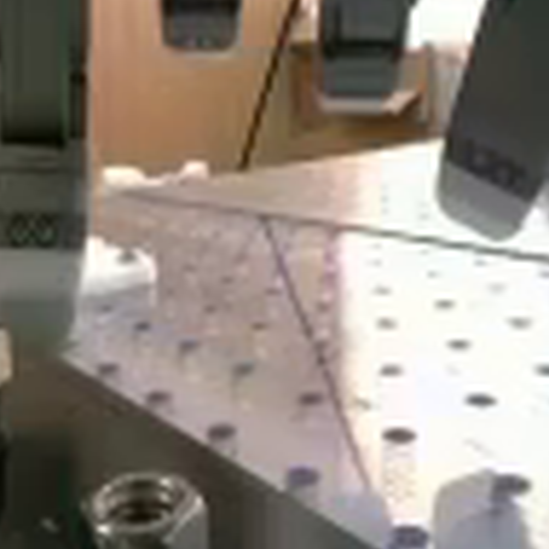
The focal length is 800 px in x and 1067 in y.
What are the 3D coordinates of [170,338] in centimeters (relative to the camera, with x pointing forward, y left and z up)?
(22.3, 3.0, -1.4)

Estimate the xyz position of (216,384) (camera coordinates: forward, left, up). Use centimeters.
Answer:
(18.8, 1.4, -2.0)

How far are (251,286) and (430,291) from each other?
6.0 cm

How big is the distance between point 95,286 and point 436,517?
17.3 centimetres

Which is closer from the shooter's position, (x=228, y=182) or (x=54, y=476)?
(x=54, y=476)

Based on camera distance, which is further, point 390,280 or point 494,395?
point 390,280

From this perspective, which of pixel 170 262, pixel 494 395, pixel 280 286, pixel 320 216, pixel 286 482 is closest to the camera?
pixel 286 482

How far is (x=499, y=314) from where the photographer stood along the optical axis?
23.2 cm

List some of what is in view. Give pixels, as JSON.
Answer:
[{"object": "hex nut", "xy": [147, 522]}]

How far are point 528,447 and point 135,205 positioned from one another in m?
0.363

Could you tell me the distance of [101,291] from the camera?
0.900 feet

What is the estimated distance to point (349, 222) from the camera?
1.253 feet

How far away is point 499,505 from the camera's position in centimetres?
13.4

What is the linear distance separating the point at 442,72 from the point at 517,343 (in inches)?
113.22

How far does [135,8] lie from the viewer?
116.99 inches

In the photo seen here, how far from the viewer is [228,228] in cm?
38.4

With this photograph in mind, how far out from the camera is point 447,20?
2.962m

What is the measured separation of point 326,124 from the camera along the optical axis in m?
3.378
